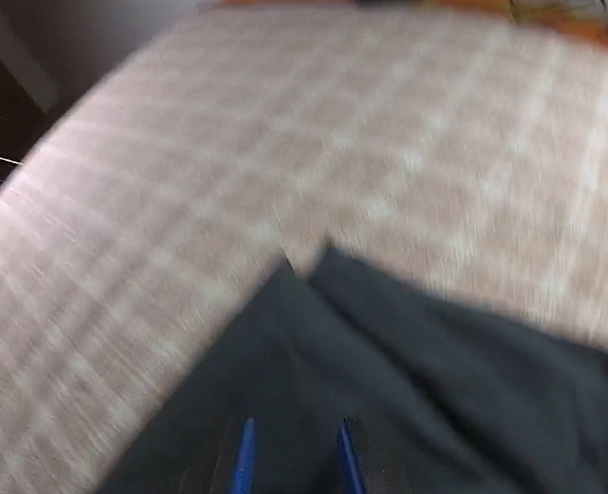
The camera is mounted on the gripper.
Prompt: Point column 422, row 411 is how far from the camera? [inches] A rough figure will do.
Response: 6 inches

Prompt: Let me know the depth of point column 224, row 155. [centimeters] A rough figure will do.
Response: 27 centimeters

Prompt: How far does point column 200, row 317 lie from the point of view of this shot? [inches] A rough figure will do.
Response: 8 inches

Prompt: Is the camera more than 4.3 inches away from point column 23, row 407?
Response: yes

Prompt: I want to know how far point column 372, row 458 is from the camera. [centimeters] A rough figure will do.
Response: 8 centimeters

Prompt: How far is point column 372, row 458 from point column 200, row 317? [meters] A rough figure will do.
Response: 0.13 meters

